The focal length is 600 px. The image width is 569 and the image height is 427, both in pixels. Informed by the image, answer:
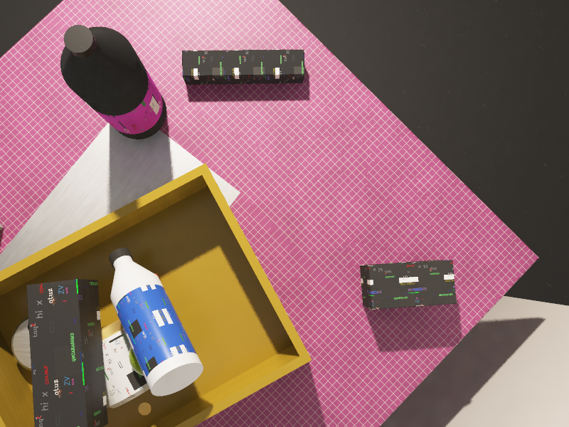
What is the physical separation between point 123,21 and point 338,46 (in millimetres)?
862

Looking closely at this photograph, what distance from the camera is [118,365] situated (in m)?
0.820

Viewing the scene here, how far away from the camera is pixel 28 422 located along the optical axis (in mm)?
837

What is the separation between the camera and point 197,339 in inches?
35.84

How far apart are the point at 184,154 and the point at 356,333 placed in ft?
1.260

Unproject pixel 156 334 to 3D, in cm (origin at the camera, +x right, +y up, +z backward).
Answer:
(-15.5, -14.7, -72.8)

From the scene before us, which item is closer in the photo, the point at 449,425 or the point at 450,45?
the point at 449,425

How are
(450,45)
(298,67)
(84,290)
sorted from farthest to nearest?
(450,45), (298,67), (84,290)

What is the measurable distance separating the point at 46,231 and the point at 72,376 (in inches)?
10.34

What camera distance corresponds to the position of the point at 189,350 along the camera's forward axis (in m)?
0.729

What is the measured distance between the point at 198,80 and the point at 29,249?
363 millimetres

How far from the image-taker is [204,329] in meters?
0.912

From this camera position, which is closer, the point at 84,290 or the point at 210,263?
the point at 84,290

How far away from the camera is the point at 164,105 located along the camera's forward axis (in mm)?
920

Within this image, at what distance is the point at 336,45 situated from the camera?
168.8 cm

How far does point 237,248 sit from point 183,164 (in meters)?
0.155

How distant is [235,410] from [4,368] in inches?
13.24

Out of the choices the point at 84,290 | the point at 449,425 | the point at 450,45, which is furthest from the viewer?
the point at 450,45

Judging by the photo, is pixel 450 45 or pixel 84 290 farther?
pixel 450 45

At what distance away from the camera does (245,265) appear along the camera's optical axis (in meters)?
0.922

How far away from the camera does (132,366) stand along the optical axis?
79.9cm

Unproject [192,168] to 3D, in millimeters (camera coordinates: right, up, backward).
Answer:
(-143, 70, -932)

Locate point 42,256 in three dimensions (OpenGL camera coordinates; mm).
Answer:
(-320, -57, -795)
